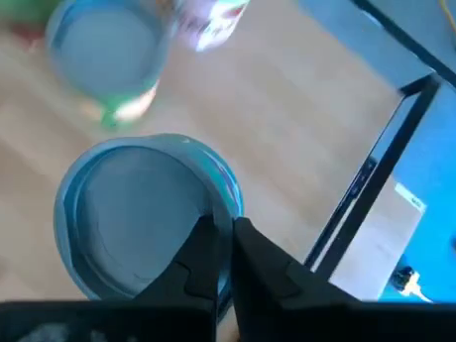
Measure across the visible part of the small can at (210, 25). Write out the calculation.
Actual size: about 4.1 cm
Edge pixels: (178, 25), (235, 25)
Size in the image = 235 - 178 = 57 px
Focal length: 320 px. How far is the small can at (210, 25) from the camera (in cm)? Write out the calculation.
Distance from the camera = focal length * actual size / size in the image = 320 * 4.1 / 57 = 23.0 cm
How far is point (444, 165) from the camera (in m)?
1.495
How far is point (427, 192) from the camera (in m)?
1.461
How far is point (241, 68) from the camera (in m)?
0.254
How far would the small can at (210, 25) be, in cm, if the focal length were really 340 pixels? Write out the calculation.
Distance from the camera = focal length * actual size / size in the image = 340 * 4.1 / 57 = 24.5 cm
